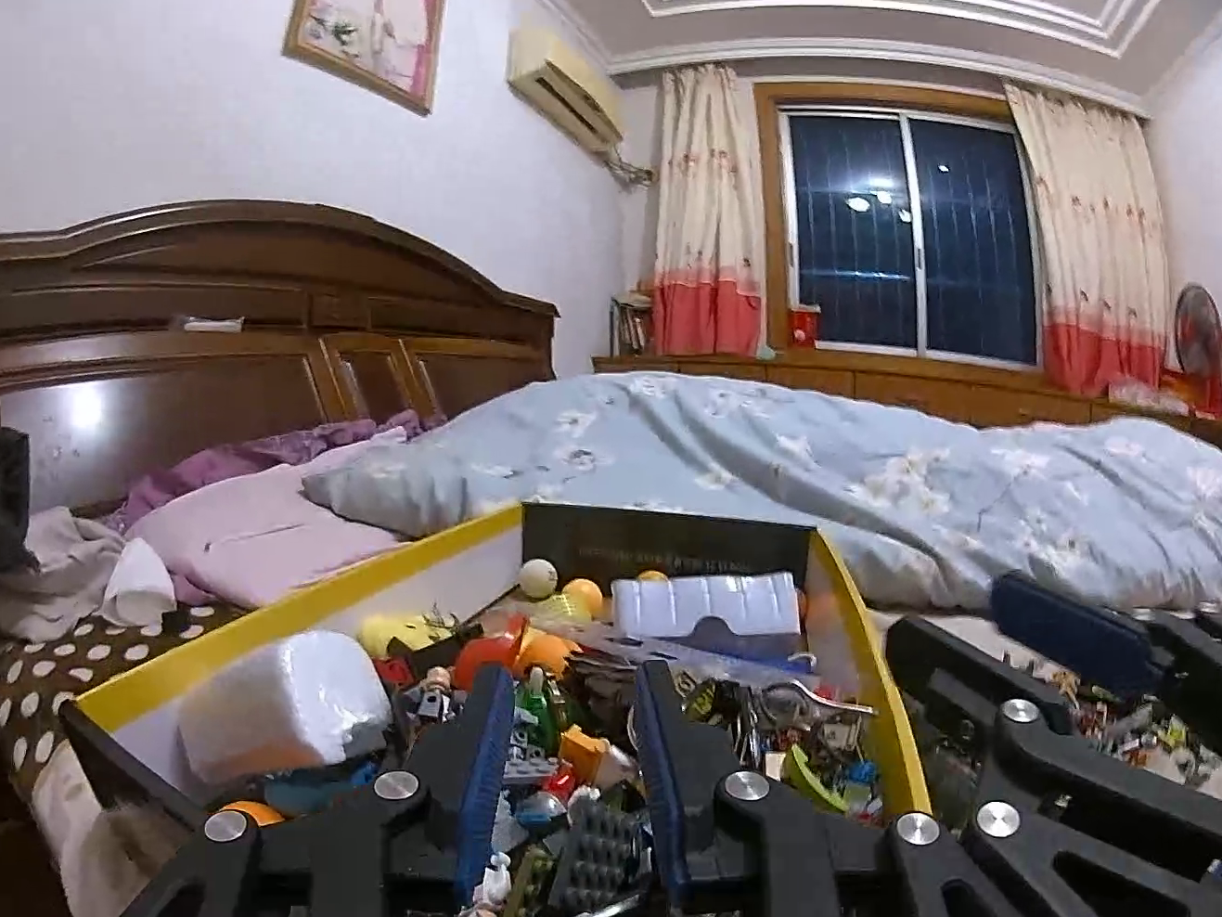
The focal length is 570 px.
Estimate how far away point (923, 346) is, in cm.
233.5
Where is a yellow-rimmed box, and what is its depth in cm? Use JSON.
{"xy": [863, 629], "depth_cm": 29.1}
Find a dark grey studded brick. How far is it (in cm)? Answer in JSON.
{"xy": [606, 846], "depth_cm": 14.1}
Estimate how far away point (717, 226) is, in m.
2.334
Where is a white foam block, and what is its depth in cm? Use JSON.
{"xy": [281, 714], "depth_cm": 18.6}
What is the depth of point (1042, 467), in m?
0.598
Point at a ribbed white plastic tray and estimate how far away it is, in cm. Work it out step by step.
Location: (706, 601)
Edge pixels: (613, 625), (799, 615)
Size in the image = √((799 − 613)² + (625 − 615)²) = 186 px
Physical size ≈ 11.2 cm
Distance from the camera = focal length × physical size / size in the image = 570 × 11.2 / 186 = 34.3 cm
